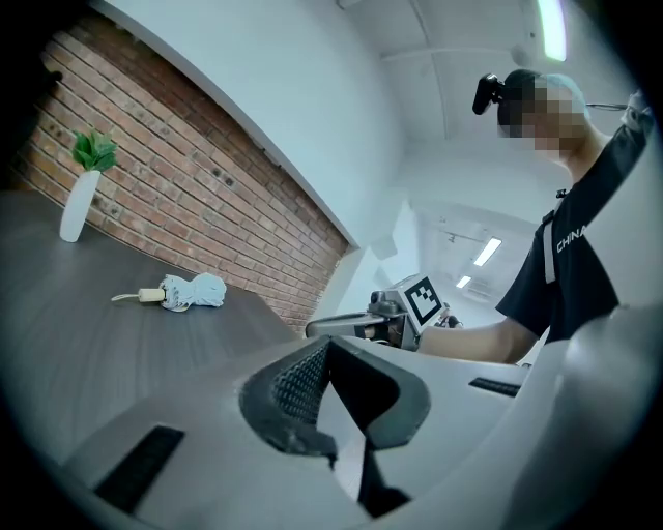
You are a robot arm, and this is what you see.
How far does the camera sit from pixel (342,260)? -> 143 centimetres
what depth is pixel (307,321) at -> 133 centimetres
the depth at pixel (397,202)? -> 137 centimetres
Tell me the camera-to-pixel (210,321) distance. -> 37 centimetres
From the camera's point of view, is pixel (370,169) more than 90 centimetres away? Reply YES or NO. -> YES
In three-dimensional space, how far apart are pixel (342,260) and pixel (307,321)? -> 64 centimetres
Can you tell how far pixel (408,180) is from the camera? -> 150 centimetres
